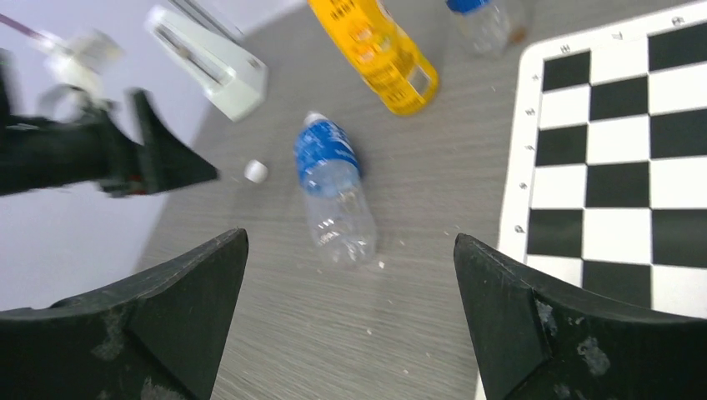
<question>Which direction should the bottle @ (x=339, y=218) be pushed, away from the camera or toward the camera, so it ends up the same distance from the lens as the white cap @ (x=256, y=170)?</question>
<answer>Away from the camera.</answer>
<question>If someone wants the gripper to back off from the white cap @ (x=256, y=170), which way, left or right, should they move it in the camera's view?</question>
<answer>Right.</answer>
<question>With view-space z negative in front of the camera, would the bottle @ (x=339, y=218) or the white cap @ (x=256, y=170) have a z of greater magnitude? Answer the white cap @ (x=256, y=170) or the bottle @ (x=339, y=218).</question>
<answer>The white cap.</answer>
